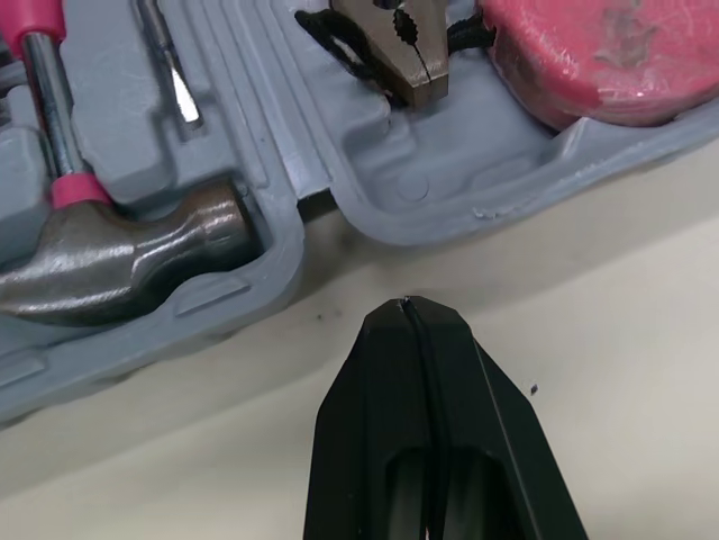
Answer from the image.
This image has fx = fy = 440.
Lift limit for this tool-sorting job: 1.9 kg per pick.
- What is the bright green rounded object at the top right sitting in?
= It's pink, not green; a grey case.
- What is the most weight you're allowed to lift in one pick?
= I can lift at most 1.9 kg per pick.
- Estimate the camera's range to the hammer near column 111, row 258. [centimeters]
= 9.5
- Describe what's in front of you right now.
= An open grey plastic tool case lies on a pale cream surface, holding a hammer with pink on its handle, a slim flat-tipped tool, pliers and a rounded pink object. My black gripper jaws point up from the bottom of the view, below the case, with nothing held at their tips. A few small dark specks are on the surface.
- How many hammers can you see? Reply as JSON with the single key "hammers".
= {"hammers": 1}
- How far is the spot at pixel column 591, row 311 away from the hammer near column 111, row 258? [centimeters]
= 11.4
